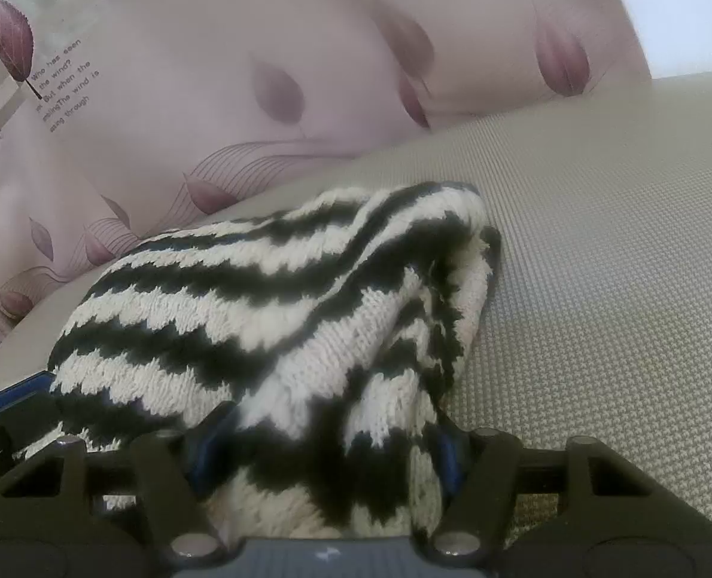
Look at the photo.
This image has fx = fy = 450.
The picture puts the spot at pixel [122, 110] at a depth of 45 centimetres.
The spot at pixel [122, 110] and the spot at pixel [310, 195] are 26 centimetres apart.
Along the camera's viewing axis, the spot at pixel [490, 182] is 31 centimetres out.
Along the camera's viewing axis, the spot at pixel [395, 436] is 10 centimetres out.
Judging by eye, the spot at pixel [144, 128] is 47 centimetres from the camera.
The distance from the camera to the spot at pixel [291, 165] is 50 centimetres.
The z-distance from the camera to the spot at pixel [310, 195] is 44 centimetres.
